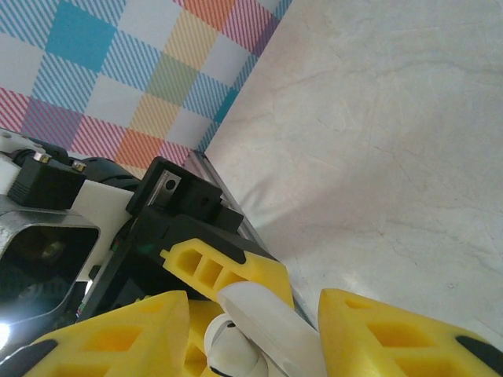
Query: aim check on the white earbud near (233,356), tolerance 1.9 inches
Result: Yes.
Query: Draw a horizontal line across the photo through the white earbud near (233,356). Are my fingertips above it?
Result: Yes.
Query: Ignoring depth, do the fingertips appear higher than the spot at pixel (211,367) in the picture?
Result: Yes.
